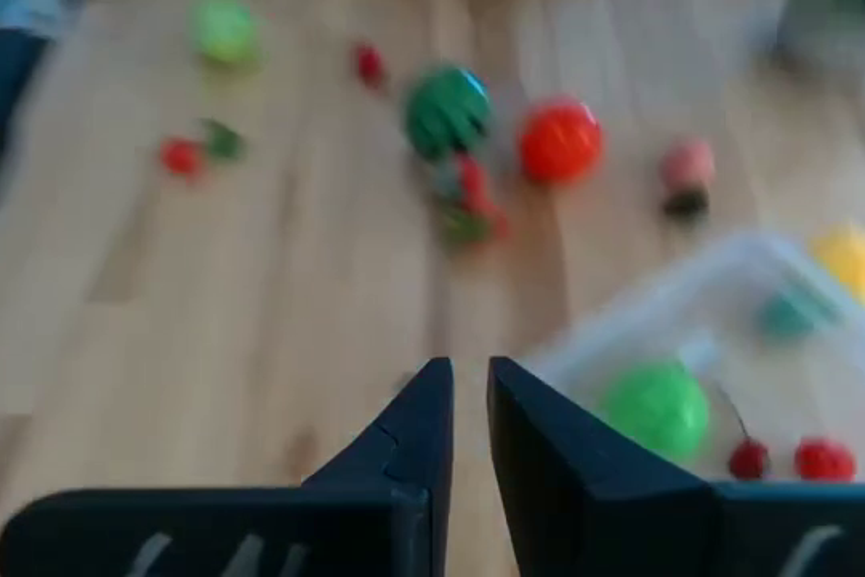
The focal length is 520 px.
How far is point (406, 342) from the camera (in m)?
0.309
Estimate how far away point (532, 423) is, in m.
0.075
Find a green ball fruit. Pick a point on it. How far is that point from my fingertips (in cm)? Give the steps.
Where the fingertips would meet: at (471, 379), depth: about 10.9 cm
Green ball fruit: at (450, 104), depth: about 32.2 cm
Ahead = object depth - fingertip depth = 32.2 - 10.9 = 21.3 cm
Right of the fingertips: about 0.8 cm
Down from the fingertips: about -13.4 cm
Straight-line distance = sqrt(ahead^2 + right^2 + down^2) = sqrt(21.3^2 + 0.8^2 + (-13.4)^2) = 25.2 cm
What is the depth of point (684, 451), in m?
0.254
